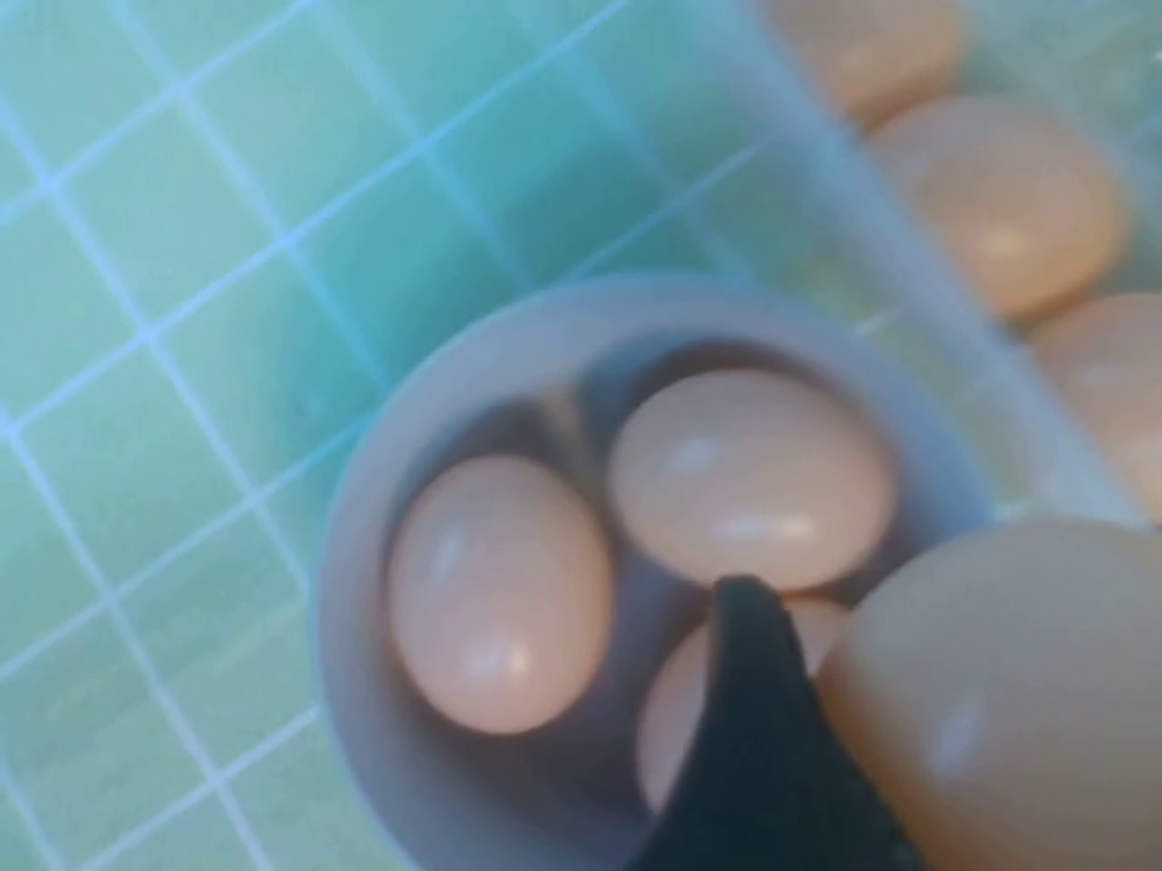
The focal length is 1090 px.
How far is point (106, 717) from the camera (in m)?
0.25
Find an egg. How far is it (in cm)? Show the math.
Pixel: (498, 567)
Edges: (499, 458), (499, 733)
Span in the image = 733 - 458 = 275 px
Actual span ≈ 5.1 cm
Distance = focal length · actual span / span in the image = 1090 · 5.1 / 275 = 20.2 cm
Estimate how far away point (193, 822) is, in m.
0.24
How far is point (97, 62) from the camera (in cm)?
28.6
